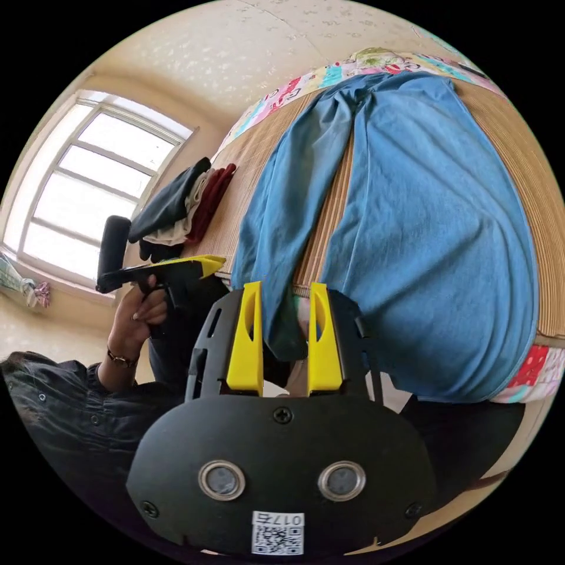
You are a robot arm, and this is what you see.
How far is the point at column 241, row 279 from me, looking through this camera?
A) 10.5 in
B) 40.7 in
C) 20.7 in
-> A
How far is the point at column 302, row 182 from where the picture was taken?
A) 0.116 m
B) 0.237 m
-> B
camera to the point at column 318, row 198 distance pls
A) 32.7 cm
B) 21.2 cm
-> B
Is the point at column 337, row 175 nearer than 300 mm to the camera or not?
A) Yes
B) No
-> A
